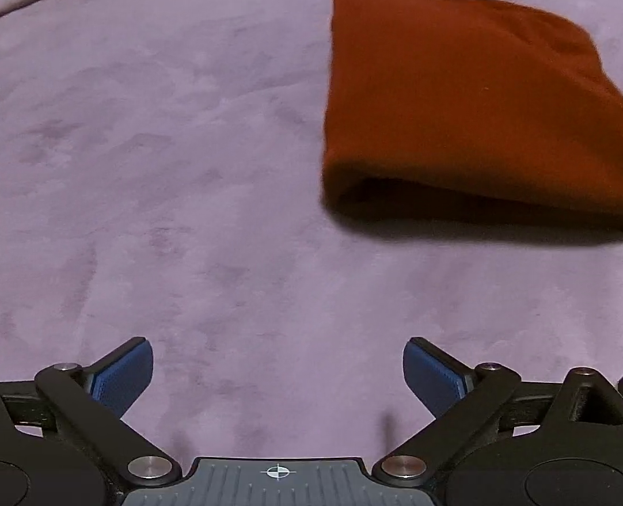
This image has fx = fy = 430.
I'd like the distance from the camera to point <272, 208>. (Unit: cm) roughly 26.9 cm
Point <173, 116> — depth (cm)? roughly 33.7 cm
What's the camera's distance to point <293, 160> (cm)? roughly 29.1 cm
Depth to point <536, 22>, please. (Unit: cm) roughly 30.2 cm
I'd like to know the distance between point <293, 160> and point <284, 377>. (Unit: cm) roughly 14.9 cm
